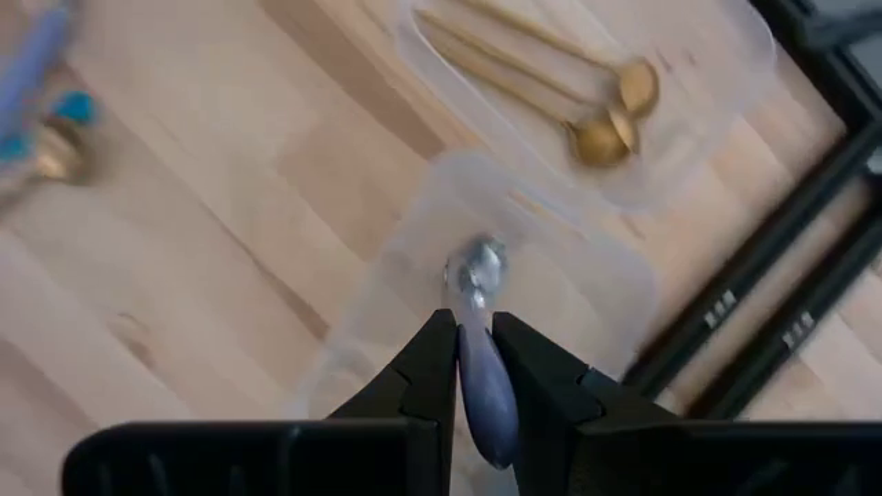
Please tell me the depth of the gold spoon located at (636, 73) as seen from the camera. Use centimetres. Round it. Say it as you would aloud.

thirty-one centimetres

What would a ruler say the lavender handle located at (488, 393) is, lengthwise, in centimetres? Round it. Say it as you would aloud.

three centimetres

